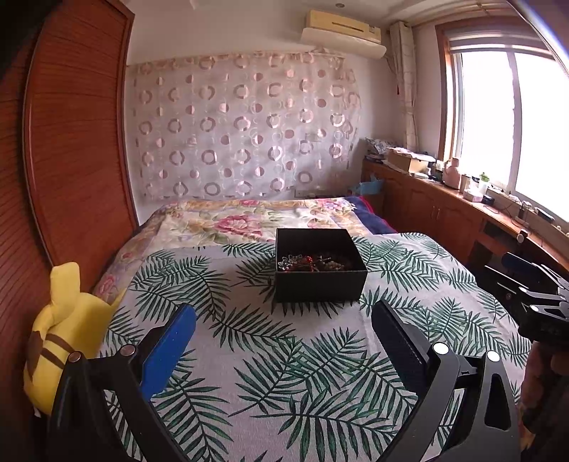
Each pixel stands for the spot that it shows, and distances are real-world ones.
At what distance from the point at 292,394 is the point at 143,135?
235.0 centimetres

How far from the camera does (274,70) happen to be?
1604mm

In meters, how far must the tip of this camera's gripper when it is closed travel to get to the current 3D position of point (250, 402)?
0.14

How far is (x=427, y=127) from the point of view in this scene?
159.3 cm

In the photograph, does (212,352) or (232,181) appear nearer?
(212,352)

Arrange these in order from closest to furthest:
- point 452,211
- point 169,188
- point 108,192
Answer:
1. point 108,192
2. point 452,211
3. point 169,188

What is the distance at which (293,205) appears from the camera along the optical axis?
1473 millimetres

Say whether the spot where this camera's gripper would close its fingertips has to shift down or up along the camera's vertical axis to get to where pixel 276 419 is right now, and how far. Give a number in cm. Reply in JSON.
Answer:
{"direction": "down", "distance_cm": 14.1}

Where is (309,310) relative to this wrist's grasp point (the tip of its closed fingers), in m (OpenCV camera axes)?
(0.036, 0.063, 0.168)

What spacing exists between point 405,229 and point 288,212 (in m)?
1.05

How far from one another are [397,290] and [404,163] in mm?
1697

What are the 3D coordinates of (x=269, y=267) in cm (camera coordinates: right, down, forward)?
(-2.6, 4.5, 38.8)

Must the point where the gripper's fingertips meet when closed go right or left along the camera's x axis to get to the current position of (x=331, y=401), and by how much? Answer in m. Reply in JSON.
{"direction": "right", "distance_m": 0.050}

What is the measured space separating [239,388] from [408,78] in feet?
8.37

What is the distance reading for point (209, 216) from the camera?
1297mm

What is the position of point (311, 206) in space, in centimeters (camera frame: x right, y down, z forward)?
(18.8, -24.0, 147.0)

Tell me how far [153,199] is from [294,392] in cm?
233.2

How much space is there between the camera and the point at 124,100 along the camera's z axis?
138.6cm

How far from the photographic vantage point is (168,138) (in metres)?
1.73

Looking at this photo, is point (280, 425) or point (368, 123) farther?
point (368, 123)

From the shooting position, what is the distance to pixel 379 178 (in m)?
1.96

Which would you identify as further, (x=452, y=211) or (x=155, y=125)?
(x=155, y=125)

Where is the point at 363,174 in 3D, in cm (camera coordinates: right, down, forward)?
(88.0, -74.9, 222.9)

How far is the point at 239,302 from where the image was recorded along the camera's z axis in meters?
0.31

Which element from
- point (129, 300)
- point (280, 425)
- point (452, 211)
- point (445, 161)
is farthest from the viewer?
point (445, 161)

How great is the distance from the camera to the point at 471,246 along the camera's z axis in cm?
100.7

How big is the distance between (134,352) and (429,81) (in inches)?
99.88
